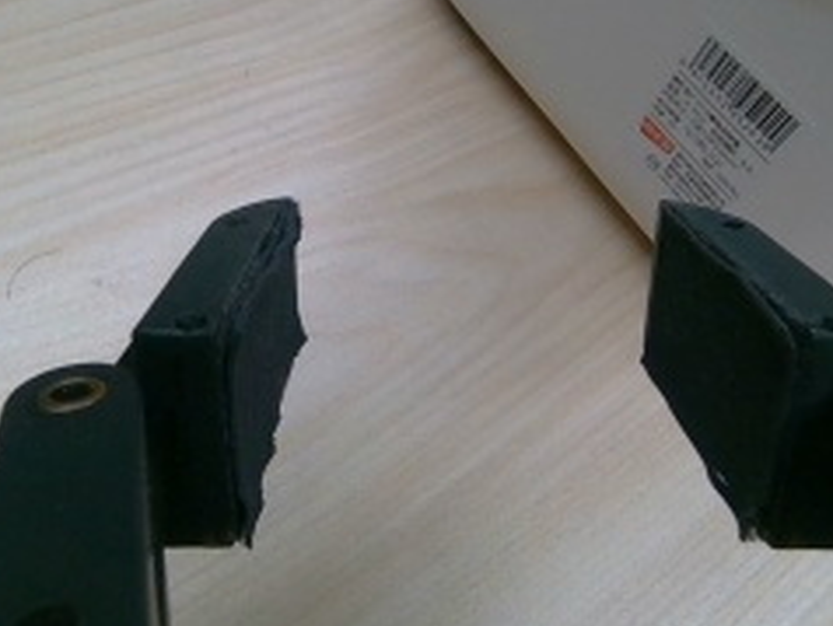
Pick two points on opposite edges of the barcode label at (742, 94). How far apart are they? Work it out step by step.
Physical size ≈ 2.4 cm
Endpoints: (698, 50), (787, 139)
Size in the image = √((787 − 698)² + (139 − 50)²) = 126 px
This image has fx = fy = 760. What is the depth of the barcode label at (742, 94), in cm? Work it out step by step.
Depth = focal length × physical size ÷ size in the image = 760 × 2.4 ÷ 126 = 14.5 cm
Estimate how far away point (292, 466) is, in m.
0.148
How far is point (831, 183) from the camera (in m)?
0.138
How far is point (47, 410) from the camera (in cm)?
6.7
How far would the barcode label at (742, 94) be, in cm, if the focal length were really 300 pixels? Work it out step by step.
Depth = focal length × physical size ÷ size in the image = 300 × 2.4 ÷ 126 = 5.7 cm
